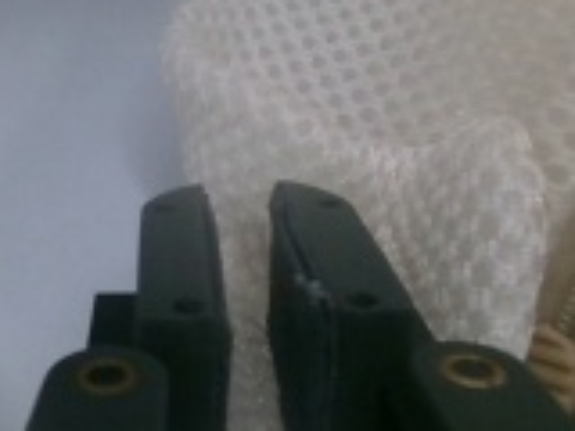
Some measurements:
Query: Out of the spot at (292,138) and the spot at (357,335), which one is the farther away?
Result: spot at (292,138)
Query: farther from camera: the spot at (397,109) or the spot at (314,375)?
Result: spot at (397,109)
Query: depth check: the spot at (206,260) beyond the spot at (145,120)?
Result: no
